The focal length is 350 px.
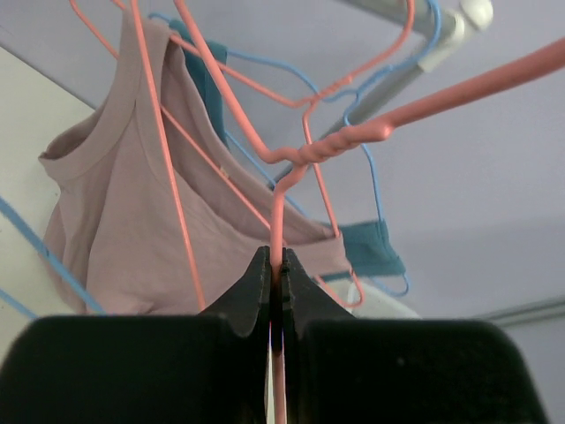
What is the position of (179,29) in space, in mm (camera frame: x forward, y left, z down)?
(285, 87, -155)

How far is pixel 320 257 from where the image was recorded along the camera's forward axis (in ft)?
1.14

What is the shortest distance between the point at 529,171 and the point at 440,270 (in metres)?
0.29

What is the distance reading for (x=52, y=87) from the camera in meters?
0.62

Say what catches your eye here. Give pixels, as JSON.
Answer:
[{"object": "pink hanger", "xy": [305, 159]}]

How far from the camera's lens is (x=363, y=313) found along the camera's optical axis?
2.468 feet

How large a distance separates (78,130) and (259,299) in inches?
14.84

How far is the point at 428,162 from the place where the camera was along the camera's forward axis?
555 mm

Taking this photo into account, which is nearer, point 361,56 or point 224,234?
point 224,234

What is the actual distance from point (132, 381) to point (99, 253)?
458 mm

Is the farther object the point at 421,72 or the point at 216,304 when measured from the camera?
the point at 421,72

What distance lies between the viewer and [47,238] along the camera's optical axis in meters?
0.46

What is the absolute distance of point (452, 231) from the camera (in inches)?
25.78

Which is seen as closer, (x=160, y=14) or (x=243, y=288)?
(x=243, y=288)

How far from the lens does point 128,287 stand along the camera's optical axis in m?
0.47

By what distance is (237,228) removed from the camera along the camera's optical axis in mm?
389

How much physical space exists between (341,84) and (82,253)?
0.38m

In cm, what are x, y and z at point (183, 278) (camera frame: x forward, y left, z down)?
(45.4, 13.3, 8.4)
